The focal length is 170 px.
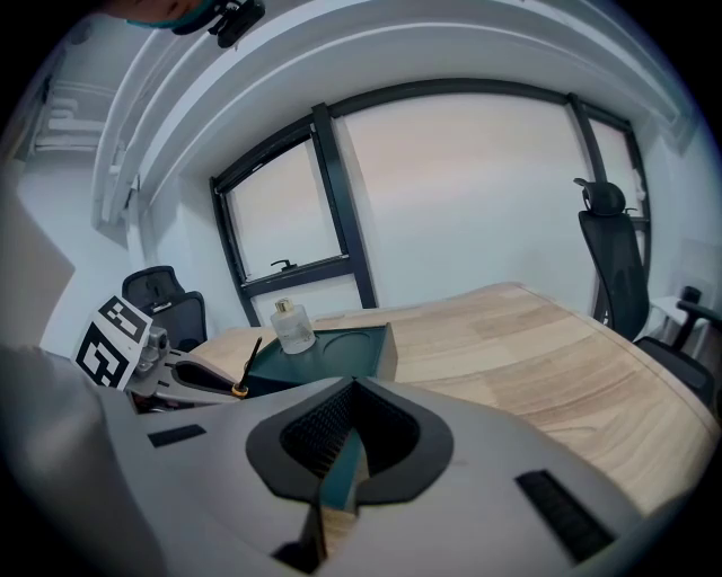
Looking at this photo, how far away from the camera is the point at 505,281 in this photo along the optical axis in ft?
2.48

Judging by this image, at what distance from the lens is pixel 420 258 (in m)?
0.83

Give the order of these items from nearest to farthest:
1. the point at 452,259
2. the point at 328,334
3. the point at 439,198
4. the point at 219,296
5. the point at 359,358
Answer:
the point at 359,358
the point at 328,334
the point at 439,198
the point at 452,259
the point at 219,296

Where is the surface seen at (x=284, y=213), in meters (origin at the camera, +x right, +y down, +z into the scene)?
(-0.429, -0.440, 0.884)

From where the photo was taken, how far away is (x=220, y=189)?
85.5 cm

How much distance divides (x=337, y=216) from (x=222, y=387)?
30.80 inches

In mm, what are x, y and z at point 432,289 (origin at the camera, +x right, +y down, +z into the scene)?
(384, -6, 858)

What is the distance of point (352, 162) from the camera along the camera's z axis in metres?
0.75

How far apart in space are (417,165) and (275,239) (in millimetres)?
879

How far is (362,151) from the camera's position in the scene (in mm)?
725

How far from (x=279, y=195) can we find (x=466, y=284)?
1149mm

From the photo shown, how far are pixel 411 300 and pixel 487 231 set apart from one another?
0.54 meters

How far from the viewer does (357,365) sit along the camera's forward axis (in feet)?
0.72

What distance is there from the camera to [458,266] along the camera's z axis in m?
0.80

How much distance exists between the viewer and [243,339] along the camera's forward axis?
1.940 feet

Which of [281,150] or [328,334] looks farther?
[281,150]

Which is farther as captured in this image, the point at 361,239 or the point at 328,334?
the point at 361,239
